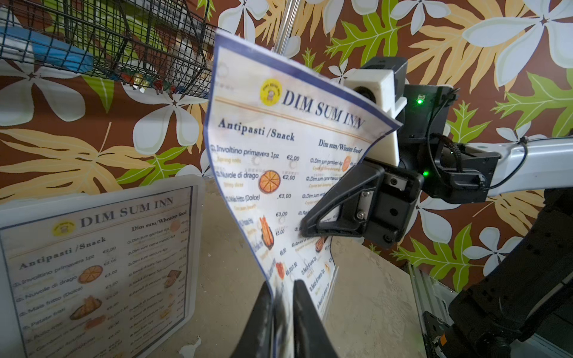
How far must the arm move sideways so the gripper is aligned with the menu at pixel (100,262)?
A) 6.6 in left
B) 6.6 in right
A)
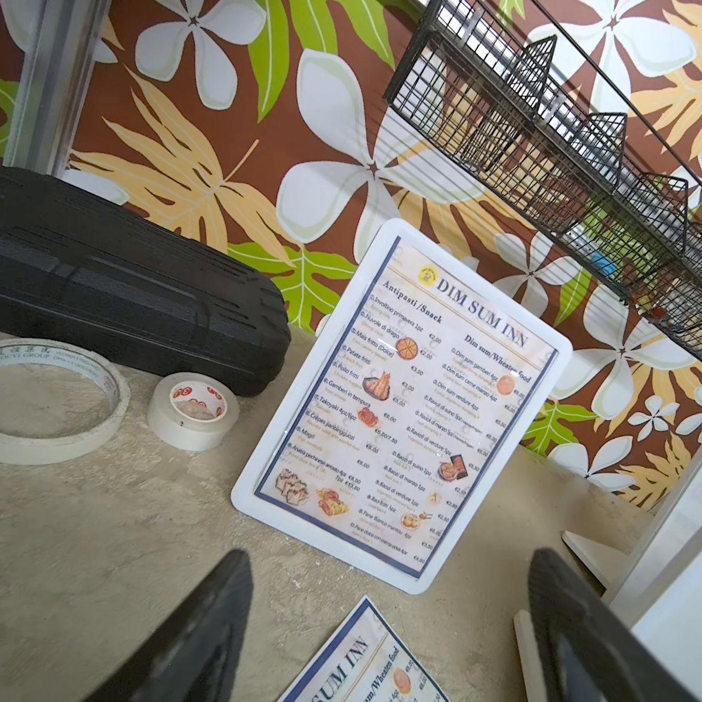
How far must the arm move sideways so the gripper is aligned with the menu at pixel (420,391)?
0.7 in right.
